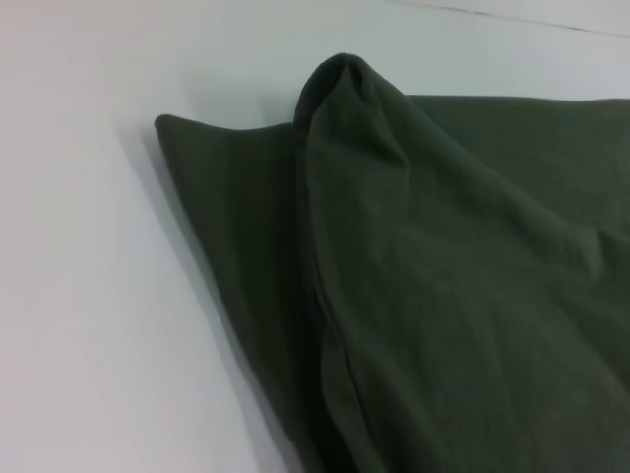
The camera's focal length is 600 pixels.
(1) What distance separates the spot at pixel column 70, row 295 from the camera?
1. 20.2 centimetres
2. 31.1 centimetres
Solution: 1
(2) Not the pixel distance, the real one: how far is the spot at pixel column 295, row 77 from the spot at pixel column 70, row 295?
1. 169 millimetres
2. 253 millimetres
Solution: 1
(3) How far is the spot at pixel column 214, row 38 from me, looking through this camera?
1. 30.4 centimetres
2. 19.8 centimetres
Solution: 1
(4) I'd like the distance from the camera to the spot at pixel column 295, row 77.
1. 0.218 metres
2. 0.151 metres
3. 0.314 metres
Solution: 3
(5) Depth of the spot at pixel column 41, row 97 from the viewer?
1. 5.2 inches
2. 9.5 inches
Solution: 2
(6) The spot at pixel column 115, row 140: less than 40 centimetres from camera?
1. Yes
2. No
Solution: 1
